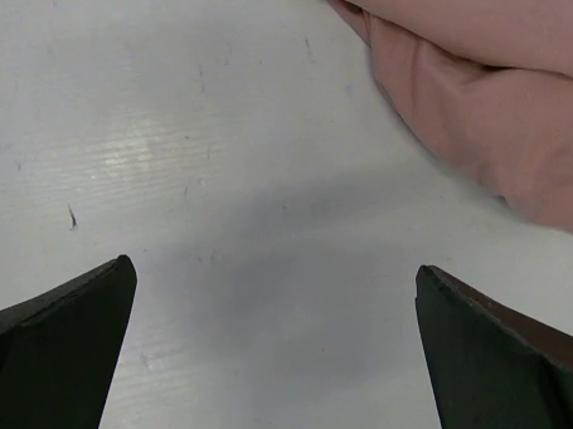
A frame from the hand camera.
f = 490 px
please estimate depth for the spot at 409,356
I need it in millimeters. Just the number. 311
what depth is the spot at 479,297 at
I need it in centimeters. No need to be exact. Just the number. 11
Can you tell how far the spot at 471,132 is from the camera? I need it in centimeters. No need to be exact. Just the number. 27
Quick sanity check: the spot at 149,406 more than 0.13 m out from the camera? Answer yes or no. yes
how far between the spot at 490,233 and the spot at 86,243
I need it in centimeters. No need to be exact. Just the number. 25
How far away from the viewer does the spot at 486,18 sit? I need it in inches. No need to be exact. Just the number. 11
